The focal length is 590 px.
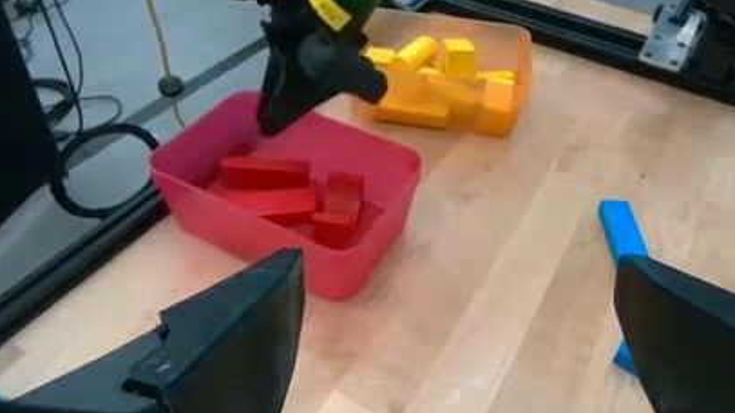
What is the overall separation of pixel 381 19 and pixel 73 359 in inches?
17.32

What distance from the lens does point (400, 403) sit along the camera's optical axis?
1.266 ft

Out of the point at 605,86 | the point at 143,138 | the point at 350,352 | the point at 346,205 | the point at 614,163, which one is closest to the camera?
the point at 350,352

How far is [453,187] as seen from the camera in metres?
0.536

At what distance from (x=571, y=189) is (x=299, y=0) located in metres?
0.302

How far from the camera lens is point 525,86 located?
598mm

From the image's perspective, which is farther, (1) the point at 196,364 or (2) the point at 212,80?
(2) the point at 212,80

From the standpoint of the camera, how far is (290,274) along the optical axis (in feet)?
0.321

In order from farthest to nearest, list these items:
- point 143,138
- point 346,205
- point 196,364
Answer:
point 143,138
point 346,205
point 196,364

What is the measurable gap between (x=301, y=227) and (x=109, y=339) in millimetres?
159

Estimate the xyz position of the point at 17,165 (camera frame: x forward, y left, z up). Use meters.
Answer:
(1.551, 0.892, 0.106)

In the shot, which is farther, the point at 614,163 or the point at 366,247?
the point at 614,163

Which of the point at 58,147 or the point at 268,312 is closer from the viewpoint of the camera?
the point at 268,312

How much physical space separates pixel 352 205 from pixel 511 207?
5.84 inches

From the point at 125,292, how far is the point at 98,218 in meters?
1.221

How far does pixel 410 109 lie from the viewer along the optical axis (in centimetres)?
58.8

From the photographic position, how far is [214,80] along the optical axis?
2.042m

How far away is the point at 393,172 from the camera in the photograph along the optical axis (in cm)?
48.0

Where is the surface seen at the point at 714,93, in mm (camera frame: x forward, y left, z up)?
(652, -405, 132)

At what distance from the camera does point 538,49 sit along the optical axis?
72.6 cm

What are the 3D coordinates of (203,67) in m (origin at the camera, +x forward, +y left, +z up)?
(2.099, 0.575, 0.491)

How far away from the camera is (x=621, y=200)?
1.660 feet

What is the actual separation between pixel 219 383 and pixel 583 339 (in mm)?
398
